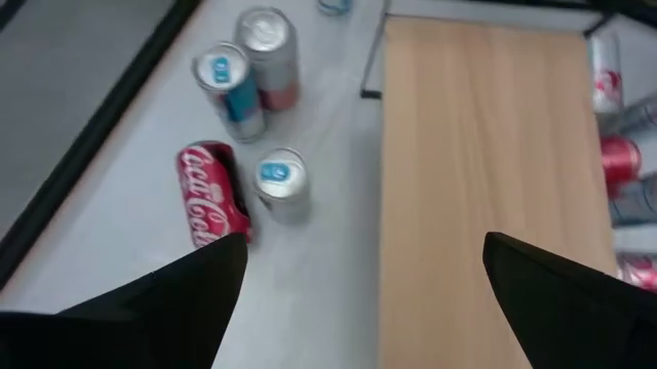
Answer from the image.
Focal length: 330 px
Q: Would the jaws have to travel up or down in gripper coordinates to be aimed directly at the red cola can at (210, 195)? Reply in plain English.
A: It's down.
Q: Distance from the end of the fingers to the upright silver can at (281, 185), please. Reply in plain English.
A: The gap is 7.1 inches.
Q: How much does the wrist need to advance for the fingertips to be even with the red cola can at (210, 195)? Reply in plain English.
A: Roughly 8.8 inches ahead of the tips.
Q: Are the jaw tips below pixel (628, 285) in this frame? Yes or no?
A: No.
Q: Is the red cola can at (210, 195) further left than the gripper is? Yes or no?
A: Yes
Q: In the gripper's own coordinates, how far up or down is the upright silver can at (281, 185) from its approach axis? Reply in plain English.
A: It's 1.5 inches down in the gripper's frame.
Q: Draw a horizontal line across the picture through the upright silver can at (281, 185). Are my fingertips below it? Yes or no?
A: Yes.
